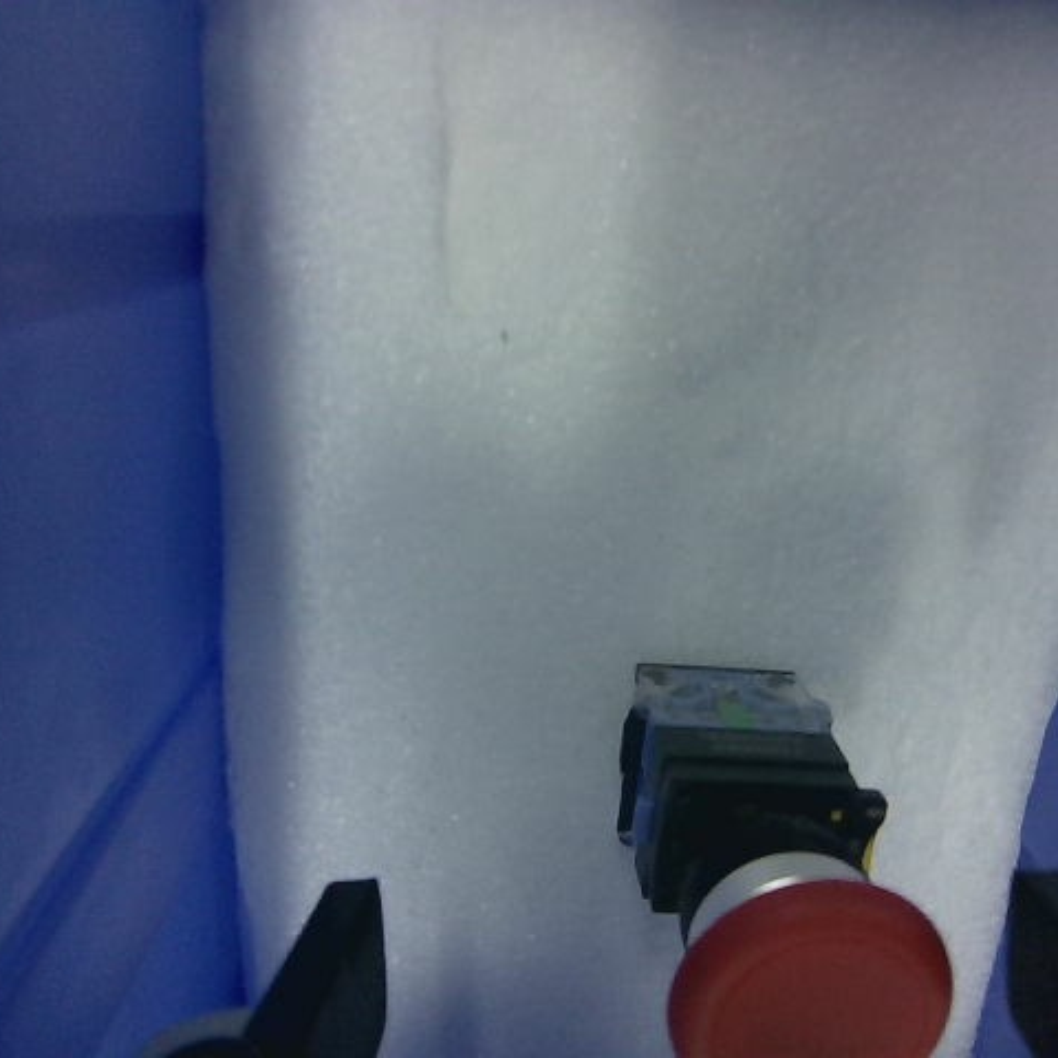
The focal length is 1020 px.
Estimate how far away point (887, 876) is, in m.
0.22
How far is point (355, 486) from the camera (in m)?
0.18
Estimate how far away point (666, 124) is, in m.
0.17
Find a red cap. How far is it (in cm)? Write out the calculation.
Pixel: (805, 979)
Edge pixels: (682, 959), (948, 959)
Span in pixels = 948 - 682 = 266 px
True span ~ 3.5 cm
Distance from the camera = focal length * true span / span in pixels = 1020 * 3.5 / 266 = 13.4 cm
